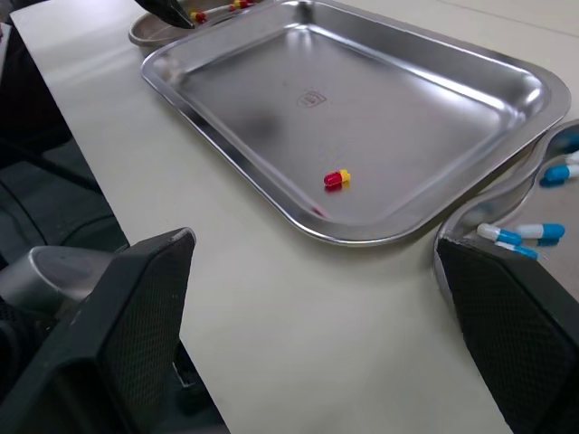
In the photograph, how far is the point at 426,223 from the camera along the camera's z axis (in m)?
0.174

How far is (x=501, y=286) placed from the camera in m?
0.073

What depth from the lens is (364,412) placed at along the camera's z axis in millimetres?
145

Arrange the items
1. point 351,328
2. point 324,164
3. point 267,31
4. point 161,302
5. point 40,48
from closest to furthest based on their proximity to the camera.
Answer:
1. point 161,302
2. point 351,328
3. point 324,164
4. point 267,31
5. point 40,48

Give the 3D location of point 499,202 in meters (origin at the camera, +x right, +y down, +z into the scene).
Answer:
(0.108, -0.009, 0.180)

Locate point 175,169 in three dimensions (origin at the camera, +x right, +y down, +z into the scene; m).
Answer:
(-0.086, -0.038, 0.264)

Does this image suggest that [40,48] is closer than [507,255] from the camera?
No

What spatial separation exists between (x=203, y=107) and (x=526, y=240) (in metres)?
0.265

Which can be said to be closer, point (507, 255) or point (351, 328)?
point (507, 255)

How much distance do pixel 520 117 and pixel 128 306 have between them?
0.278 metres

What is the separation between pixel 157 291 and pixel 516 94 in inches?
11.10

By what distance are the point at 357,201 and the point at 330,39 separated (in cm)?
23.1

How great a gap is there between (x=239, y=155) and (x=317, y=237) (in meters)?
0.083

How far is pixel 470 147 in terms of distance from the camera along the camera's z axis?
0.237 m

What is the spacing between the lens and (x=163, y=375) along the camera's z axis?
0.245ft

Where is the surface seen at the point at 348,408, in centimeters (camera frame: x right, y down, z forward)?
(2.5, 7.9, 14.7)

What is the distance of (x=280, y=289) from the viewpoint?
0.613ft

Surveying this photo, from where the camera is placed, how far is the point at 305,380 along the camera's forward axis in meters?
0.157

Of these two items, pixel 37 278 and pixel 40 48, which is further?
pixel 40 48

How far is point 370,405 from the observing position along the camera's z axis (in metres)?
0.146

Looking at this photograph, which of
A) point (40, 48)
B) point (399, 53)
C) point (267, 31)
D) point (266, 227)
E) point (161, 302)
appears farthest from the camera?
point (40, 48)

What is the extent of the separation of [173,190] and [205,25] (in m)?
0.279

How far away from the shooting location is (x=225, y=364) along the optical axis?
16.7 cm
